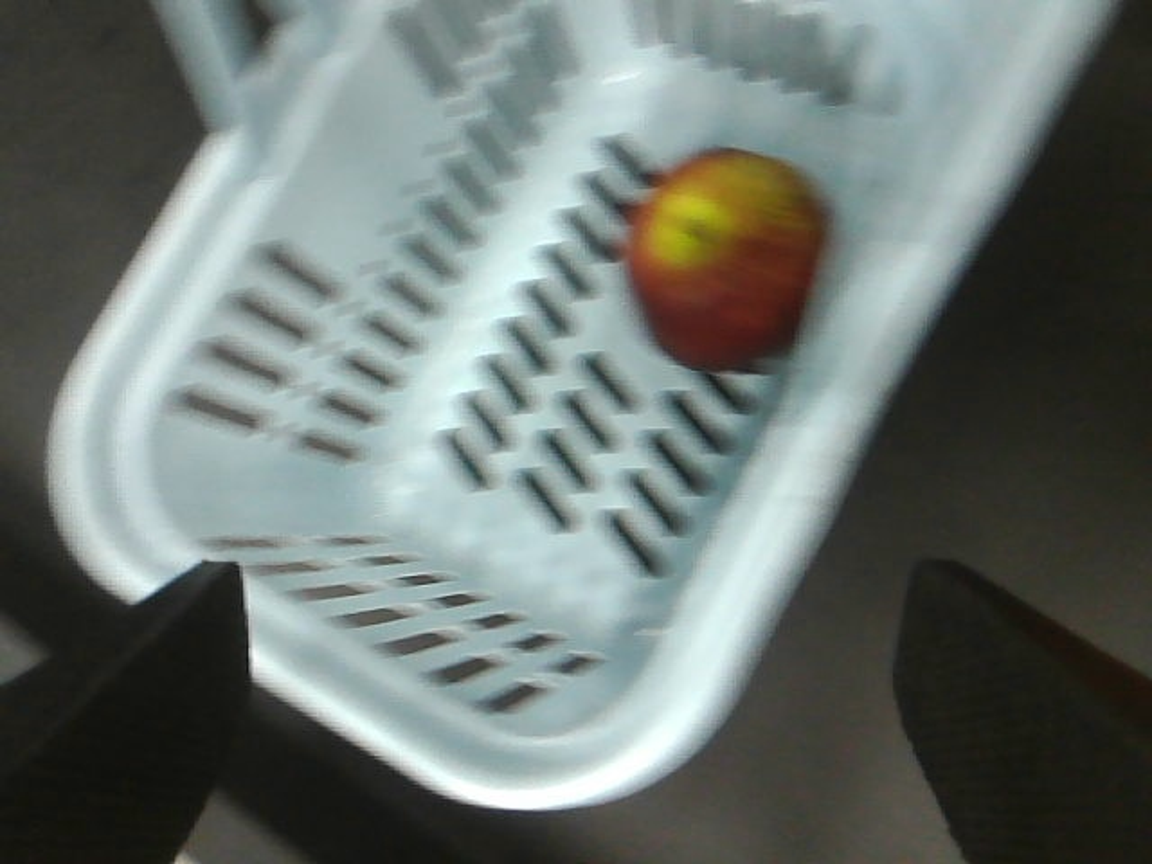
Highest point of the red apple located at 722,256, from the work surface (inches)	3.1
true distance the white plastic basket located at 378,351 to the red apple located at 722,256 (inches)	5.3
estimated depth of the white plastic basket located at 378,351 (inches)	13.4
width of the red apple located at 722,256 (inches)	2.6
